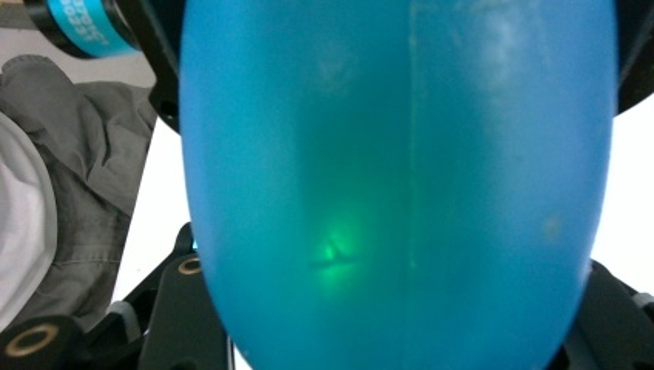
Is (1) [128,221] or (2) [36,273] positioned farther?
(1) [128,221]

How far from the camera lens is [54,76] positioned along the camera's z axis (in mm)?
323

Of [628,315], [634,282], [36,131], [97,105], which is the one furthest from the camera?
[97,105]

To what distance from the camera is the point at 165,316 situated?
63mm

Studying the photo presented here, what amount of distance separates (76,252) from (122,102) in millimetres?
160

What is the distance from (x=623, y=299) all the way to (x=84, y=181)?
15.74 inches

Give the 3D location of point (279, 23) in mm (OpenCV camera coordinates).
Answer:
(-6, -20, 41)

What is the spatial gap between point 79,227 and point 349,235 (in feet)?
1.225

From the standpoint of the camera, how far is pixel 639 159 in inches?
10.97

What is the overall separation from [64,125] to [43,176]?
51mm

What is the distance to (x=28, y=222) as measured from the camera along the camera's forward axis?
11.46 inches

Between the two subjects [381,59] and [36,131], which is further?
[36,131]

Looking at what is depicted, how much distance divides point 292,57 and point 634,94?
0.229 ft

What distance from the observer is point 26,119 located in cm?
31.1

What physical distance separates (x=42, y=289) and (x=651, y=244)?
511mm

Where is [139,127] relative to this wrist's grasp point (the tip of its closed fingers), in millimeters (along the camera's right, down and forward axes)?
(-200, -65, 230)

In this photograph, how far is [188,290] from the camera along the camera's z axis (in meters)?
0.070

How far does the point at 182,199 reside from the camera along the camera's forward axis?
0.280 meters

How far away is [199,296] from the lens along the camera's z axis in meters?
0.068

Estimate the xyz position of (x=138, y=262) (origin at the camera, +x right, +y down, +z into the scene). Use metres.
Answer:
(-0.148, 0.062, 0.262)

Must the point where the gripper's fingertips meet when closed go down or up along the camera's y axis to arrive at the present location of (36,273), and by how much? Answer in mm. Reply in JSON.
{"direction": "down", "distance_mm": 72}

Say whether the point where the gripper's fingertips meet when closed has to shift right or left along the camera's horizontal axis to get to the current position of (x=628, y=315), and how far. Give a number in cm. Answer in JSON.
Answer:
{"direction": "right", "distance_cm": 4.9}

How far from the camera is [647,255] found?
25.2 cm

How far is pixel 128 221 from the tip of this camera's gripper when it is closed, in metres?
0.316

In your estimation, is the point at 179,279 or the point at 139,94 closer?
the point at 179,279

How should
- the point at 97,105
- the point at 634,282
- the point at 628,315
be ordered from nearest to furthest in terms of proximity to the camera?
1. the point at 628,315
2. the point at 634,282
3. the point at 97,105

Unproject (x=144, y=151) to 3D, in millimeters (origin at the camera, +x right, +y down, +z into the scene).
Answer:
(-177, -32, 325)
